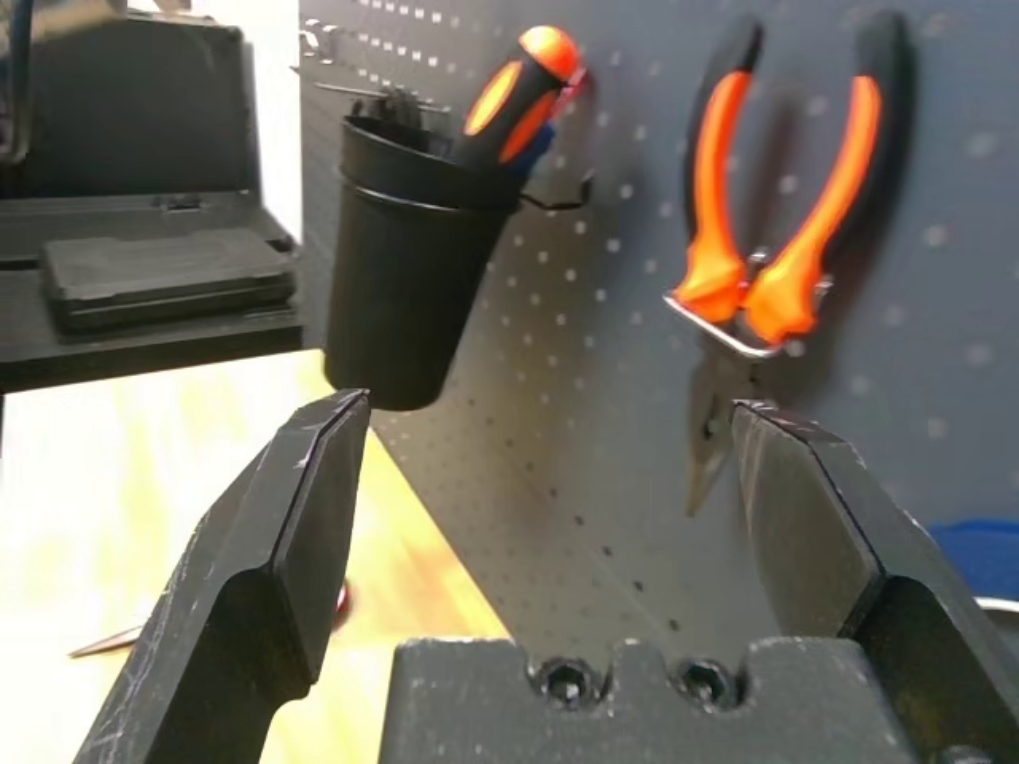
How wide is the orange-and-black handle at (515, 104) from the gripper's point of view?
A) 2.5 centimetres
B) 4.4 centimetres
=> A
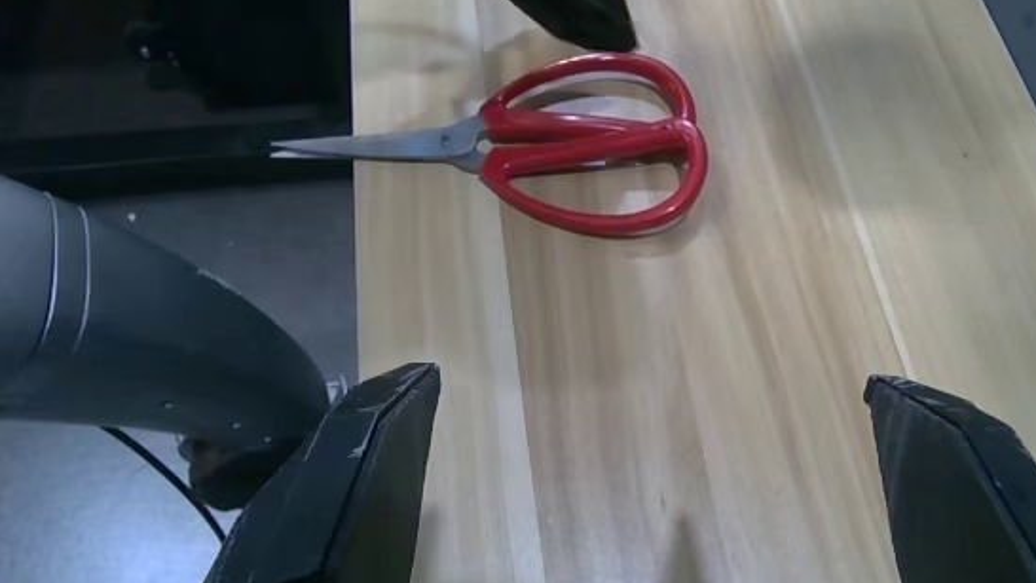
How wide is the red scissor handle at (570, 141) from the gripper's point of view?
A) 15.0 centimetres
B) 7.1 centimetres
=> B
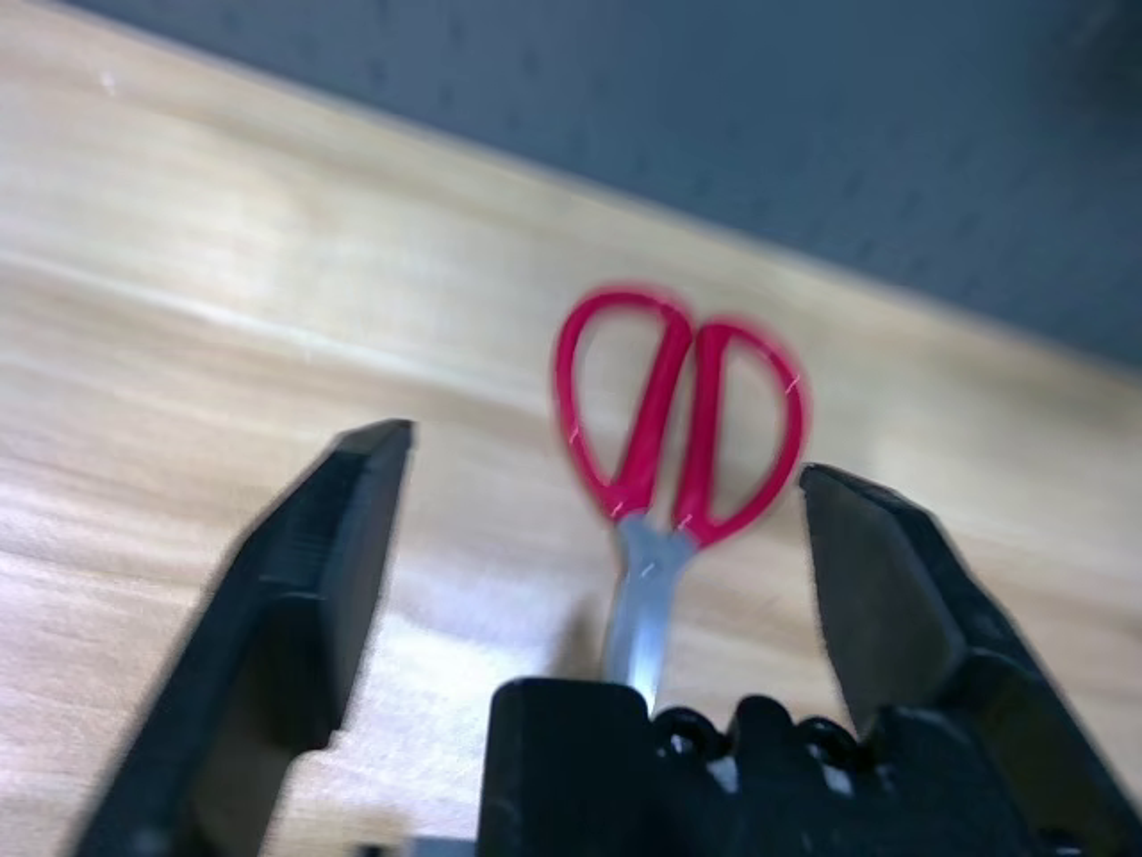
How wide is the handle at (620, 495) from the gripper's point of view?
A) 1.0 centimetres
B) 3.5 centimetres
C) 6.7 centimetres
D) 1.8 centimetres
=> B
